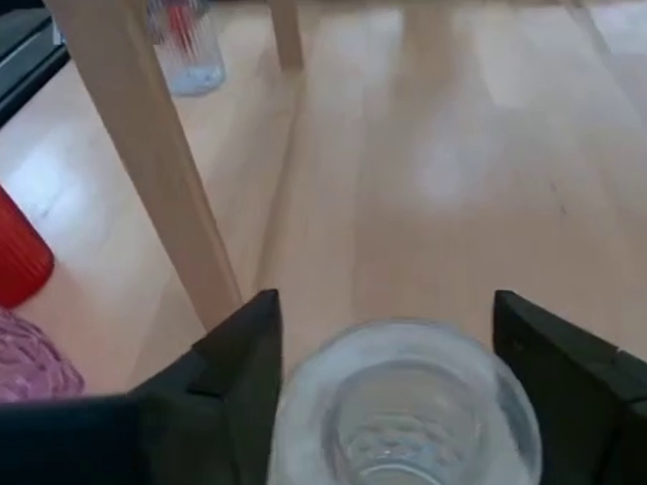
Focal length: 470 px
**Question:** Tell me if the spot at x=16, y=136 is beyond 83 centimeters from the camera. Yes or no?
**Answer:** no

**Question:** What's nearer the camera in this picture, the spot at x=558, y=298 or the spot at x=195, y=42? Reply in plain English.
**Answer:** Measured from the camera, the closer of the spot at x=558, y=298 and the spot at x=195, y=42 is the spot at x=558, y=298.

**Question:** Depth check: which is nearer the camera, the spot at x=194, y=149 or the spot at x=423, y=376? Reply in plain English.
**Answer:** In this photo, of the spot at x=194, y=149 and the spot at x=423, y=376, the one closer to the camera is the spot at x=423, y=376.

